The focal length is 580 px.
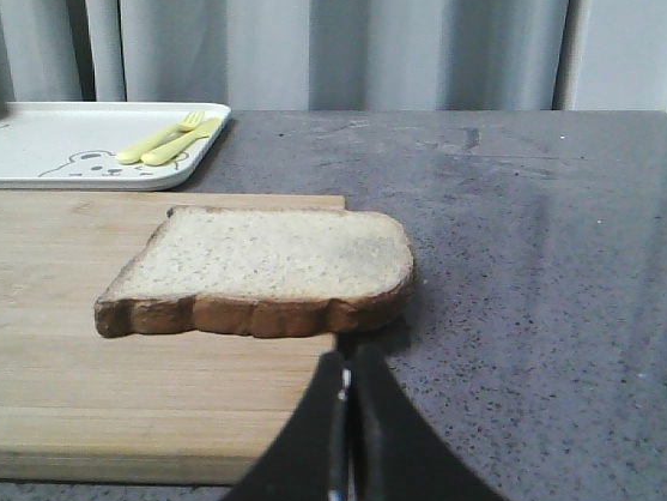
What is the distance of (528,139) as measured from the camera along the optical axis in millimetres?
587

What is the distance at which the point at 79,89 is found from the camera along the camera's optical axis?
753mm

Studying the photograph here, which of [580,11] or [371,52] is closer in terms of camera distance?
[580,11]

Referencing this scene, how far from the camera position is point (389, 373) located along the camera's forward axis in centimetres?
10.2

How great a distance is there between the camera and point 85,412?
220 millimetres

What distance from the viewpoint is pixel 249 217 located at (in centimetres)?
33.4

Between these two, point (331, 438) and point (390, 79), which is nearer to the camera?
point (331, 438)

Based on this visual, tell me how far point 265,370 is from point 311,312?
0.03 meters

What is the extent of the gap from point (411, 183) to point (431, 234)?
0.10 m

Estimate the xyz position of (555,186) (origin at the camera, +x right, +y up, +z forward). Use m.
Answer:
(0.179, 0.052, 0.469)

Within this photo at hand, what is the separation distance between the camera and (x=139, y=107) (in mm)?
686

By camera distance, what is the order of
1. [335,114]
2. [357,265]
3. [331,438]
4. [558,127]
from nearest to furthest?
[331,438]
[357,265]
[558,127]
[335,114]

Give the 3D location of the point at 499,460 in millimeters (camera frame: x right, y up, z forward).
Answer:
(60, -76, 214)

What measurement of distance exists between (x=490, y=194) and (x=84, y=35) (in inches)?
22.03

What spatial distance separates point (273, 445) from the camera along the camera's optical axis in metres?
0.08

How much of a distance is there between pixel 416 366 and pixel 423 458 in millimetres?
192

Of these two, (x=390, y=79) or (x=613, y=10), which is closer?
(x=613, y=10)

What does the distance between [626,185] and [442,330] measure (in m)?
0.27

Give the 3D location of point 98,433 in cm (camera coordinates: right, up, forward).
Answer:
(-8.1, -6.3, 21.0)

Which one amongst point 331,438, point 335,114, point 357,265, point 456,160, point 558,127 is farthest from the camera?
point 335,114

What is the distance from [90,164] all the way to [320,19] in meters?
0.33

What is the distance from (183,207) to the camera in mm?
347

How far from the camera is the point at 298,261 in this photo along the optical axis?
0.28m
